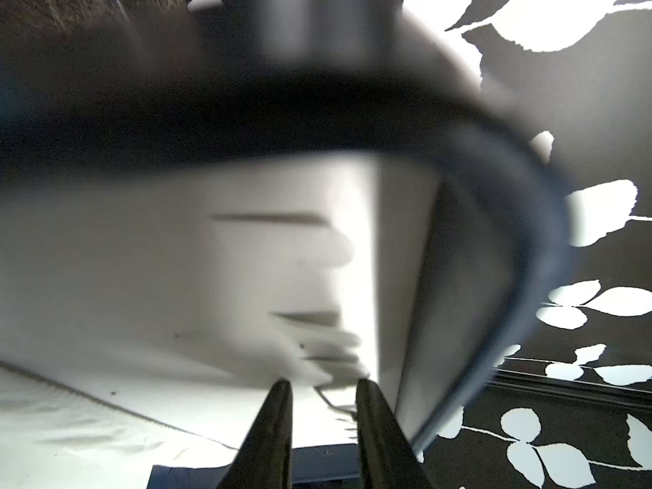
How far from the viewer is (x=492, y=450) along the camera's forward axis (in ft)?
2.014

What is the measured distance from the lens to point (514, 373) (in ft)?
2.241

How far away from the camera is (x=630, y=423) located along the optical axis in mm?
602

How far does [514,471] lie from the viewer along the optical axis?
588 millimetres

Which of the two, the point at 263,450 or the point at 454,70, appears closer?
the point at 263,450

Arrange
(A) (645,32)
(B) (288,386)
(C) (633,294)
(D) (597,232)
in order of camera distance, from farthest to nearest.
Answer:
1. (C) (633,294)
2. (D) (597,232)
3. (A) (645,32)
4. (B) (288,386)

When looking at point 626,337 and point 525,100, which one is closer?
point 525,100

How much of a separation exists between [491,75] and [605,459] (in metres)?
0.757

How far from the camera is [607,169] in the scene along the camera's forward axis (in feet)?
1.066

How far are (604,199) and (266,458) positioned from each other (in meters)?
0.472

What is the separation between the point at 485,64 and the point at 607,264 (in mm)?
345

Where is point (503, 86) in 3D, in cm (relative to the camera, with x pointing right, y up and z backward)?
(18.9, 15.7, -28.9)

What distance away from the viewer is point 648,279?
16.11 inches

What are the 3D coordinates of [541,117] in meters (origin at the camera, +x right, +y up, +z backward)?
(0.238, 0.132, -0.302)

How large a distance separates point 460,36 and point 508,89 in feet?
0.251

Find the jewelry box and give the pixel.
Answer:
[532,263]

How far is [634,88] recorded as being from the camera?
0.271 metres

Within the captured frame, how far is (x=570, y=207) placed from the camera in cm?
36.3
